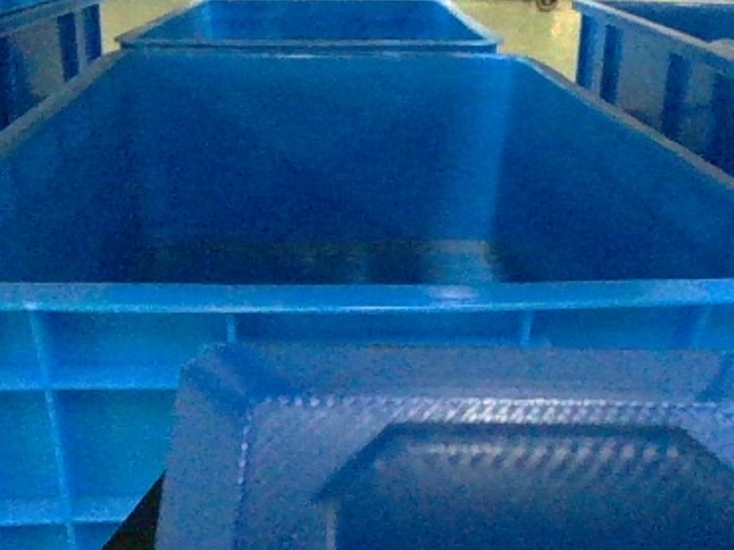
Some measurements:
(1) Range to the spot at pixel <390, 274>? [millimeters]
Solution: Somewhere near 604 millimeters.
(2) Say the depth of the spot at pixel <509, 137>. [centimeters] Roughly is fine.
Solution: It's roughly 59 centimeters from the lens.
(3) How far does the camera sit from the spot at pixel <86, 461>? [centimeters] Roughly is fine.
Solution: It's about 24 centimeters away.
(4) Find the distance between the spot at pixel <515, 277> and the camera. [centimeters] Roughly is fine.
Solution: Roughly 59 centimeters.
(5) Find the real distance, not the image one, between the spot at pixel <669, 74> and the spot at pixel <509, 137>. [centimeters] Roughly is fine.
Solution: Estimated: 23 centimeters.
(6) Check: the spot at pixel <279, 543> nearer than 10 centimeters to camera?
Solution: yes
